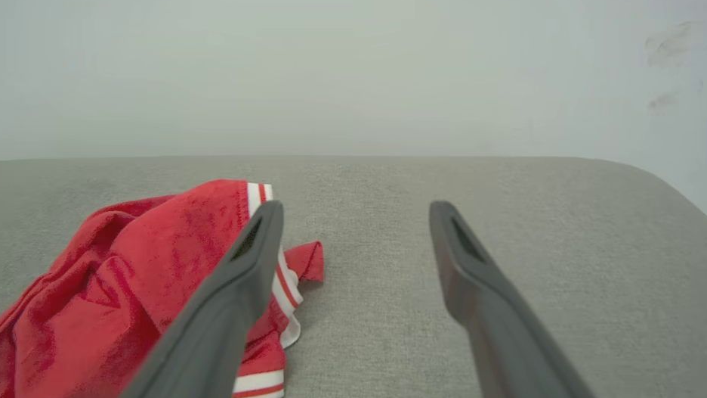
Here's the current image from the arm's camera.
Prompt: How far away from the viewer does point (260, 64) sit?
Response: Point (260, 64) sits about 600 mm away.

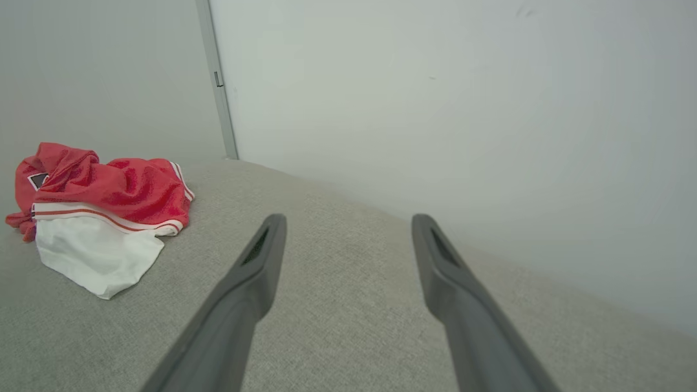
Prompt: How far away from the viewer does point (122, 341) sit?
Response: Point (122, 341) sits about 241 mm away.

